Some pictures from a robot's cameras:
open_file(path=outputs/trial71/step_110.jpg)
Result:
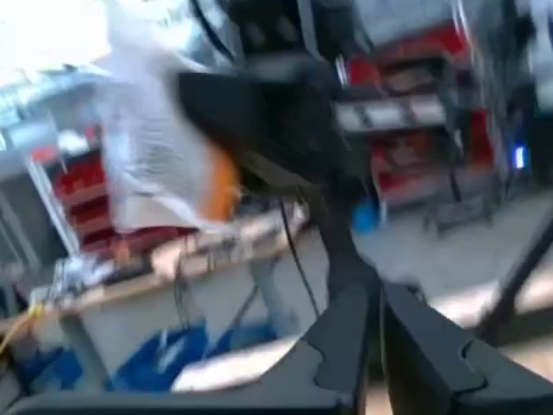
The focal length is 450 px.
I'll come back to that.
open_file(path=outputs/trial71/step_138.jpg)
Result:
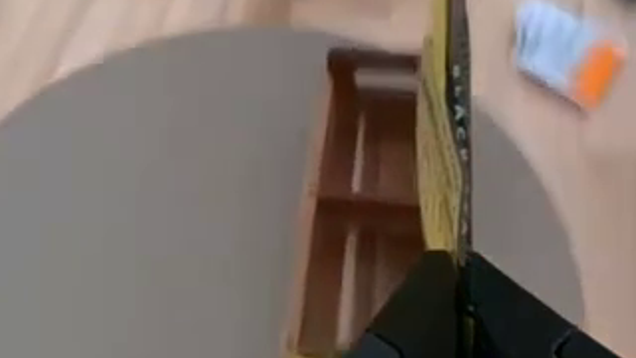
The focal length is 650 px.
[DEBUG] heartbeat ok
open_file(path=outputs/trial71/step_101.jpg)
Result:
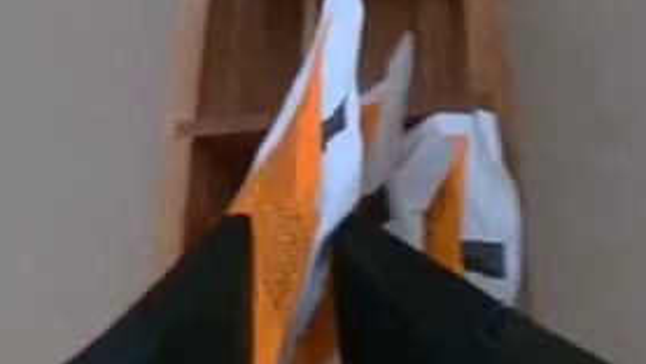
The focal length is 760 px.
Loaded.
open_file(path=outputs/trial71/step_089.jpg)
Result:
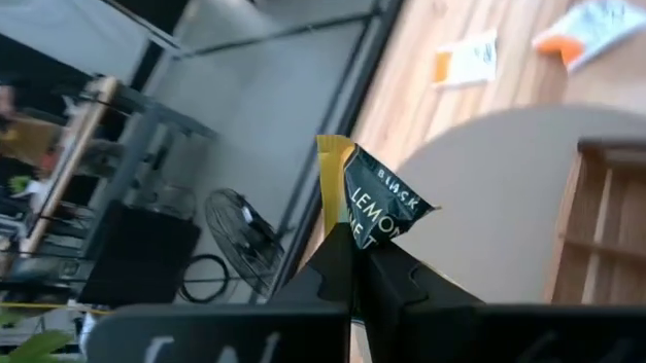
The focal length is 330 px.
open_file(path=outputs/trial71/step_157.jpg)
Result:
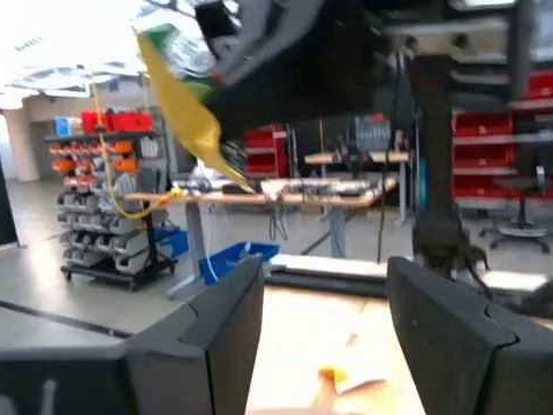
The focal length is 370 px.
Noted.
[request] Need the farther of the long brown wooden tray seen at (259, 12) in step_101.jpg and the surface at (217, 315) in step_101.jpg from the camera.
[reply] The long brown wooden tray seen at (259, 12) in step_101.jpg
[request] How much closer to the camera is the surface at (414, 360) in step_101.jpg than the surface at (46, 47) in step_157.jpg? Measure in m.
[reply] 4.82 m
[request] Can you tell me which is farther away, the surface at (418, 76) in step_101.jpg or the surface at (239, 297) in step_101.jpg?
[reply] The surface at (418, 76) in step_101.jpg
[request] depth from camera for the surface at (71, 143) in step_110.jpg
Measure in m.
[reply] 4.52 m
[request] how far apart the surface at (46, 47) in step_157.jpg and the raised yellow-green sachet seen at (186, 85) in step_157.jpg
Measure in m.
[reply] 5.93 m
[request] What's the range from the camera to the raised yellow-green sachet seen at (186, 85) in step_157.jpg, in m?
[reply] 0.13 m
